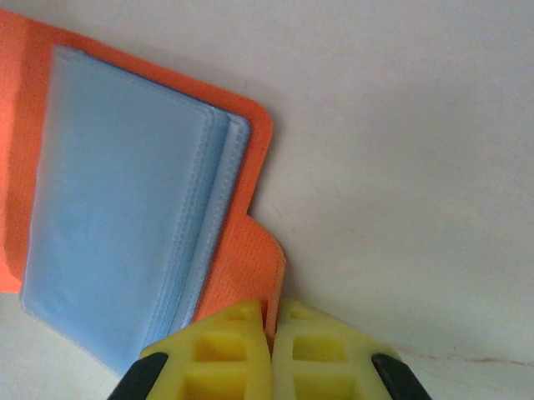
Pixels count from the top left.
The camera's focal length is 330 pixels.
Q1. I need to line up with the card holder near (139,164). How far sideways? (in centimetres) No need to be exact.
A1. 4 centimeters left.

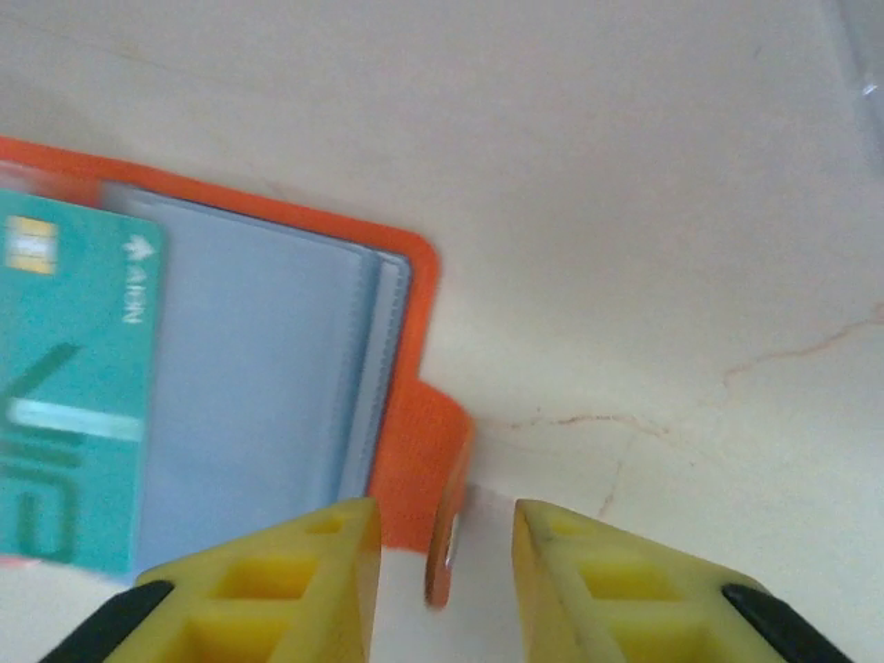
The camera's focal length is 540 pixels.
Q2. I need to line up with the teal credit card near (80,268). How far sideways? (in centimetres) No need to be exact.
A2. 8 centimeters left.

